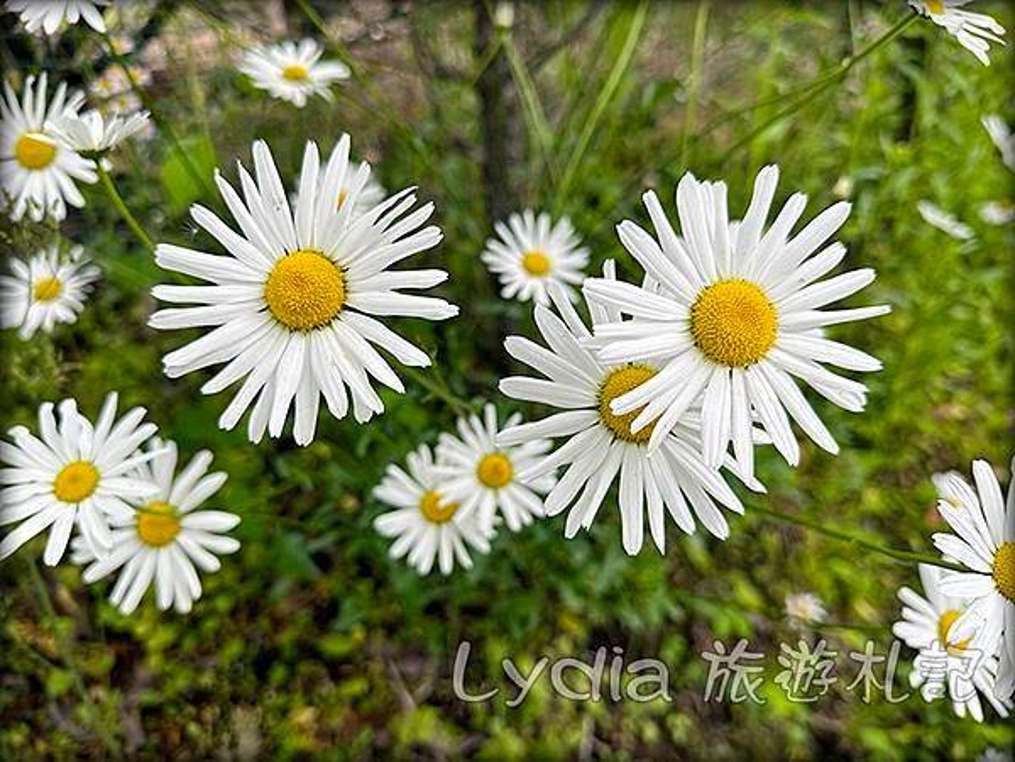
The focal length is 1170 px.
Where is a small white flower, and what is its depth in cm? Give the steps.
Location: (735, 319)
Opposite edges: (691, 176), (792, 464)
Apparent size = sqrt((792 - 691)**2 + (464 - 176)**2) = 305 px
True size ~ 5.0 cm
Distance = focal length * true size / apparent size = 1170 * 5.0 / 305 = 19.2 cm
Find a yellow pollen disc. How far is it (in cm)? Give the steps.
Location: (733, 322)
Opposite edges: (701, 292), (767, 353)
Apparent size = sqrt((767 - 701)**2 + (353 - 292)**2) = 90 px
True size ~ 1.5 cm
Distance = focal length * true size / apparent size = 1170 * 1.5 / 90 = 19.5 cm
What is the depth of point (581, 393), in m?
0.20
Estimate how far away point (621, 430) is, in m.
0.20
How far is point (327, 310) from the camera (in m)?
0.20
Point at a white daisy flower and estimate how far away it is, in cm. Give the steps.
Location: (300, 295)
Opposite edges: (219, 424), (405, 190)
Apparent size = sqrt((405 - 219)**2 + (424 - 190)**2) = 299 px
True size ~ 5.1 cm
Distance = focal length * true size / apparent size = 1170 * 5.1 / 299 = 20.0 cm
